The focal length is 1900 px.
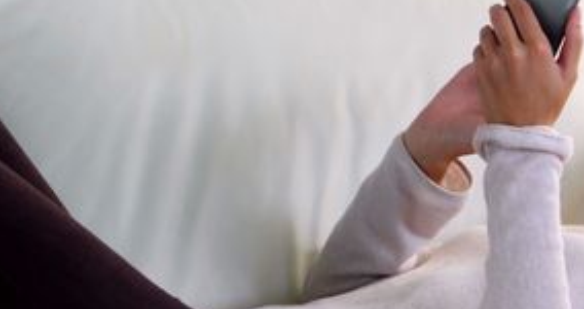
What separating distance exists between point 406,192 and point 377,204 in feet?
0.11

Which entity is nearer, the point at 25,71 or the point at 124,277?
the point at 124,277

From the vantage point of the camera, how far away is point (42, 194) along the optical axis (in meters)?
1.63

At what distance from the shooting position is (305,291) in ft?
6.54

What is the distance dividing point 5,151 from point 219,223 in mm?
301

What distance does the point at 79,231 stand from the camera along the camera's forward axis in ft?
5.26

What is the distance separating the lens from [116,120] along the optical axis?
1.96 meters

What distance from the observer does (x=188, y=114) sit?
199cm

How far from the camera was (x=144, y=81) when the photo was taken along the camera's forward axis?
198 cm

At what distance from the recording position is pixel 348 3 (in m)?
2.12

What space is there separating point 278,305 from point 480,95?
0.32m

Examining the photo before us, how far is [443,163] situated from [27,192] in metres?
0.47

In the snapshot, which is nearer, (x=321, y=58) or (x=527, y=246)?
(x=527, y=246)

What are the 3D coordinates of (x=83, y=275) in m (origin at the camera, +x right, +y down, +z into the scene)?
(-0.17, 0.10, 1.57)

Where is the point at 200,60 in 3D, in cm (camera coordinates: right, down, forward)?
(-10, -10, 201)

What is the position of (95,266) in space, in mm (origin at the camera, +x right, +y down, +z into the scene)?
(-163, 93, 1584)

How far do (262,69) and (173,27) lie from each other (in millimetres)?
105

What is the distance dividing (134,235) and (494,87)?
463 mm

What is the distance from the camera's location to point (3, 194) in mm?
1583

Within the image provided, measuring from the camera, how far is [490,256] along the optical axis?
1652 millimetres

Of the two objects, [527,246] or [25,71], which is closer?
[527,246]
